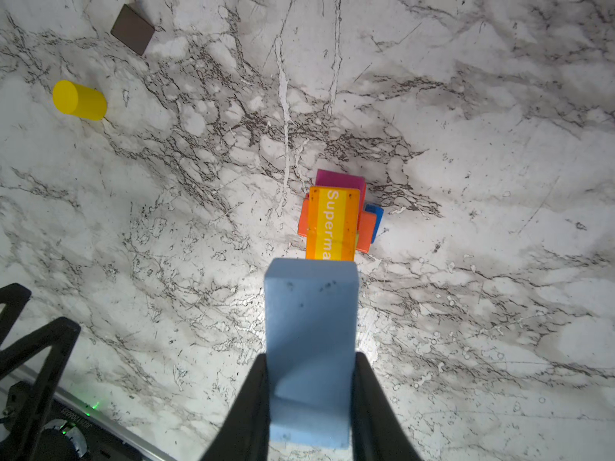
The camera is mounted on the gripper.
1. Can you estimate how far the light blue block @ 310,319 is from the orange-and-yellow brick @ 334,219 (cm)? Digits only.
7.2
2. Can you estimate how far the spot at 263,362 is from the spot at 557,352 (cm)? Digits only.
28.8
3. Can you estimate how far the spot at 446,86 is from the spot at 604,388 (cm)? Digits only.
28.8
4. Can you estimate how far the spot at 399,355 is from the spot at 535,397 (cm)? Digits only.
12.6
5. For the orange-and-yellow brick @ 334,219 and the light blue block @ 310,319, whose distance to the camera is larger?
orange-and-yellow brick
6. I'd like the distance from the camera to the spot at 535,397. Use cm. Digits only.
24.2
